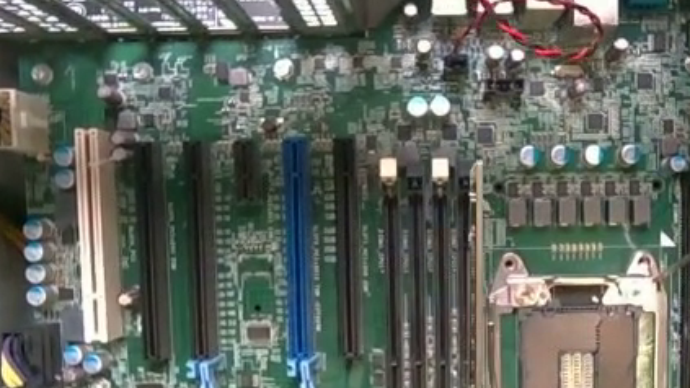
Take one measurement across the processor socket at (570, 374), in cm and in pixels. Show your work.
True size ≈ 6.5 cm
Edges: (517, 377), (667, 371)
Size in pixels = √((667 − 517)² + (377 − 371)²) = 150 px
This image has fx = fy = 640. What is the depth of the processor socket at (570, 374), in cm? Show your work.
Distance from the camera = focal length × true size ÷ size in pixels = 640 × 6.5 ÷ 150 = 27.7 cm
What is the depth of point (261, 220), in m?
0.274
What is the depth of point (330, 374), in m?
0.278
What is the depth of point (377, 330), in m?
0.277
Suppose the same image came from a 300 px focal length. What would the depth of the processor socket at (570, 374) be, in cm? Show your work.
Distance from the camera = focal length × true size ÷ size in pixels = 300 × 6.5 ÷ 150 = 13.0 cm
